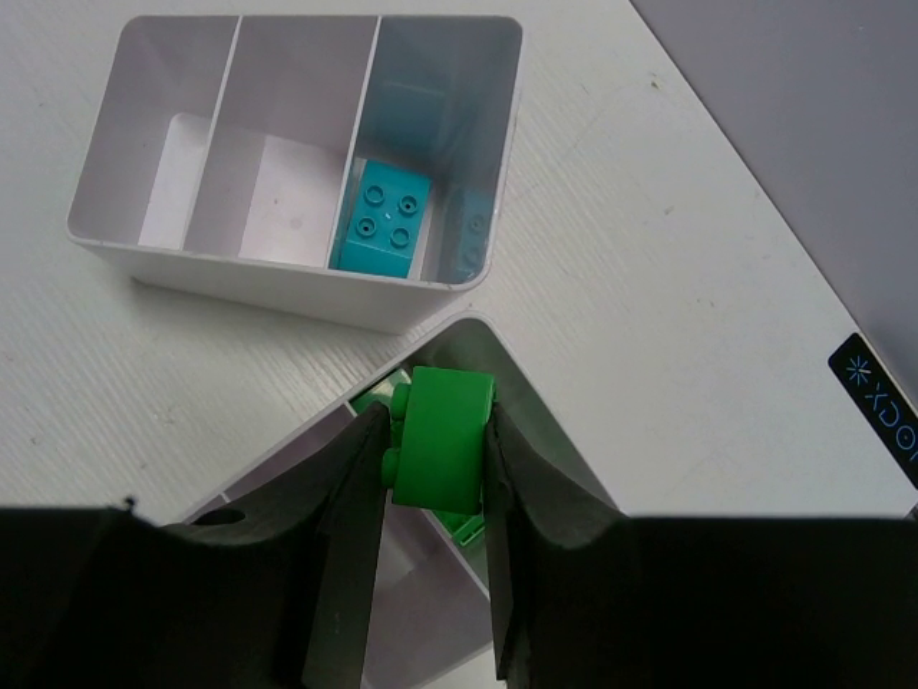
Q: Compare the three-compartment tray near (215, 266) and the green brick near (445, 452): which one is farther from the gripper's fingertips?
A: the three-compartment tray
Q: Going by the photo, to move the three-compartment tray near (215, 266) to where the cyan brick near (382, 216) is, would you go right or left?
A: right
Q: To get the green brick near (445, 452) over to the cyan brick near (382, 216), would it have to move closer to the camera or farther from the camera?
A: farther
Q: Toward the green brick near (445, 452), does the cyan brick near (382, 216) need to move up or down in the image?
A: down
